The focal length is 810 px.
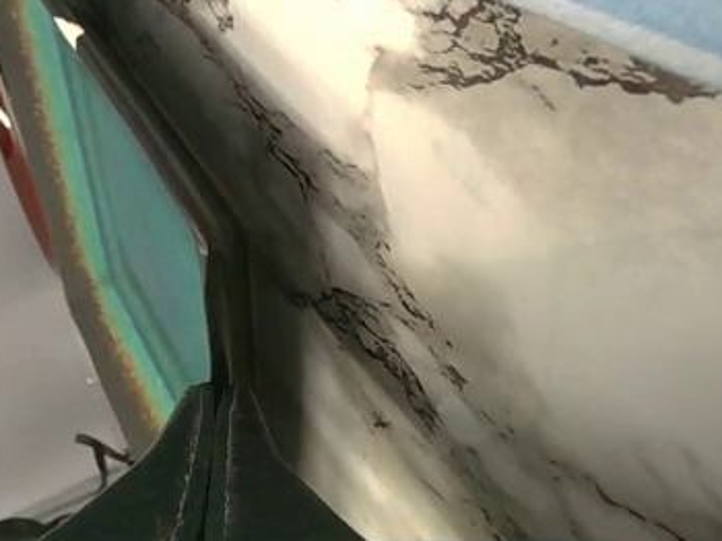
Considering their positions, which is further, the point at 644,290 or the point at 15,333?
the point at 15,333

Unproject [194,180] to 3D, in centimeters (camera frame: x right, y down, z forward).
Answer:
(-3.1, -1.7, 14.9)

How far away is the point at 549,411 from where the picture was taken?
0.340ft

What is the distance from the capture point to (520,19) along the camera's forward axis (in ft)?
0.28

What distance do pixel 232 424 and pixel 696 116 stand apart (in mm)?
76

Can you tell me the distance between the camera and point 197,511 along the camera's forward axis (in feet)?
0.28

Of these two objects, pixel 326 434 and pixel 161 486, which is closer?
pixel 161 486

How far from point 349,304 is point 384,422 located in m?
0.02

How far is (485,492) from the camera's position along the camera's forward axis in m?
0.13

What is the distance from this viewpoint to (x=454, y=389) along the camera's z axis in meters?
0.12

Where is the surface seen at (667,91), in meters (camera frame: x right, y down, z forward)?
(0.025, -0.015, 0.072)

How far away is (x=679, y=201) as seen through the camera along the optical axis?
2.95 inches

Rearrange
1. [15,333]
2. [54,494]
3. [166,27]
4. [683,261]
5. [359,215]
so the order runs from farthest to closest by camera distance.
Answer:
[54,494] → [15,333] → [166,27] → [359,215] → [683,261]

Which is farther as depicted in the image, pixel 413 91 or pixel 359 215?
pixel 359 215

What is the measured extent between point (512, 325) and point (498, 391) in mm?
13

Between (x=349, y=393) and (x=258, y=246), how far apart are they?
41 mm

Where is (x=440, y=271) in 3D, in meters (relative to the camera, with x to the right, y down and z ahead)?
(0.011, 0.000, 0.115)

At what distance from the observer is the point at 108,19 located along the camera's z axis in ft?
0.75

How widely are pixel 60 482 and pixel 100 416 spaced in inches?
3.76

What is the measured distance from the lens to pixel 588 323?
0.299ft

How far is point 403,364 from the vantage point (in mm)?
136

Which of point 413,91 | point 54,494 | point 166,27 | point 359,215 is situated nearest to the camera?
point 413,91

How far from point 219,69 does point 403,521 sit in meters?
0.10
